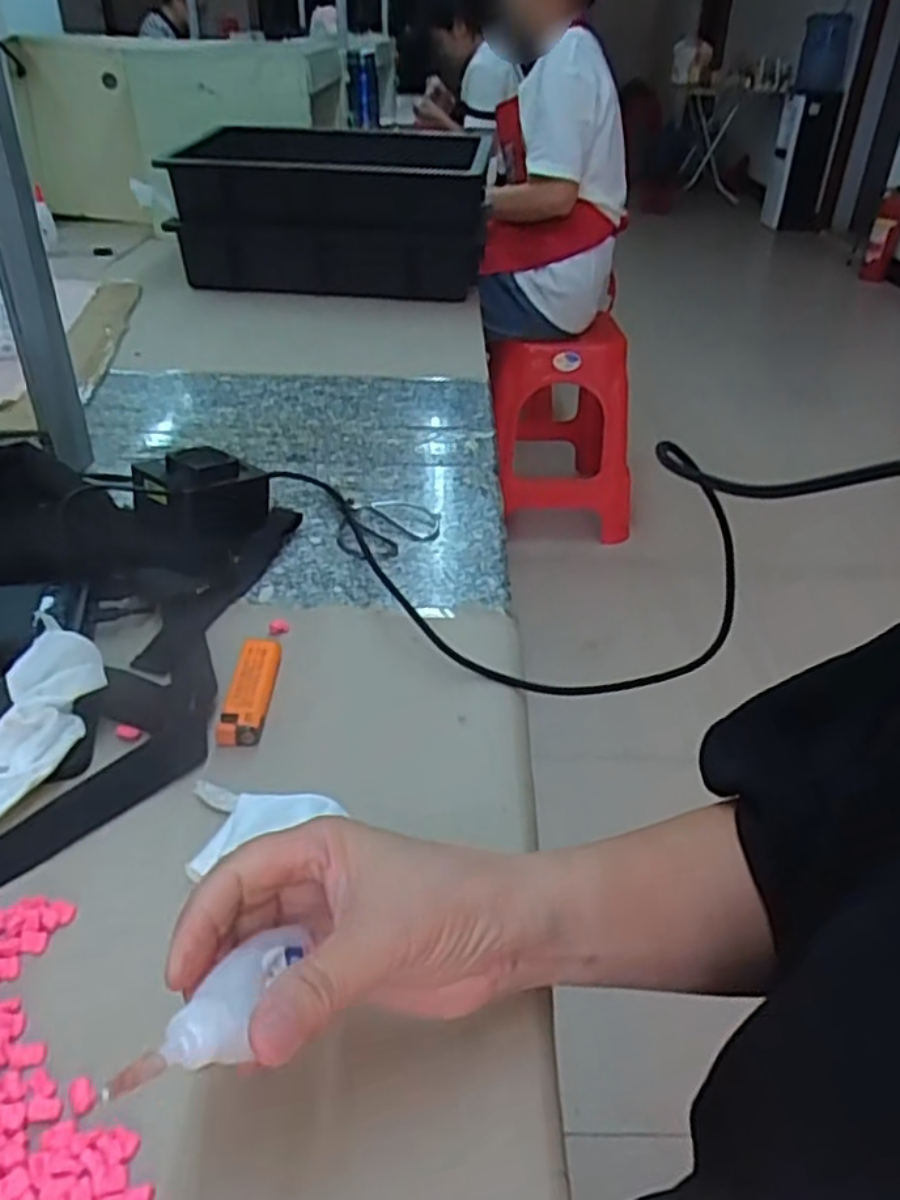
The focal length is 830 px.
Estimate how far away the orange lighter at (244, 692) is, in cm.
47.6
